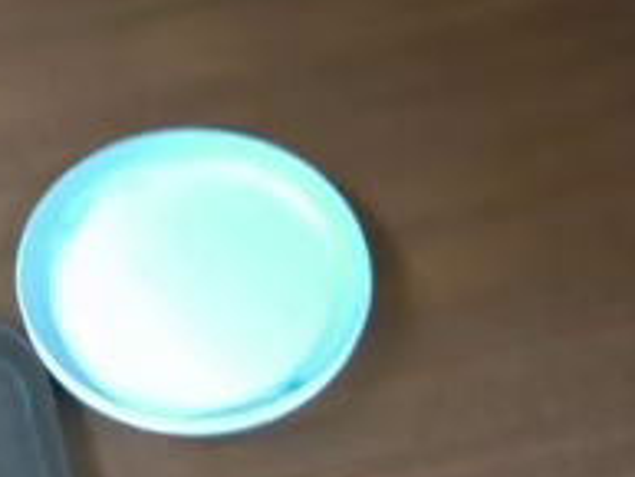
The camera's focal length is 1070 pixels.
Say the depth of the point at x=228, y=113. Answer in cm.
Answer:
Close to 67.1 centimeters.
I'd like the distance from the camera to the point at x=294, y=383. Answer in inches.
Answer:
Looks like 21.8 inches.
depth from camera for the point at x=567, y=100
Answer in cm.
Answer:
69.6 centimeters from the camera.
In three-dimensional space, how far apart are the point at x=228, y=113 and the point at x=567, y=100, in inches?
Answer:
Approximately 8.0 inches.
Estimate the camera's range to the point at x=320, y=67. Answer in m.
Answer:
About 0.699 meters.
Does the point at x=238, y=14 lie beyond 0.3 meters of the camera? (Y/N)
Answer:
Y
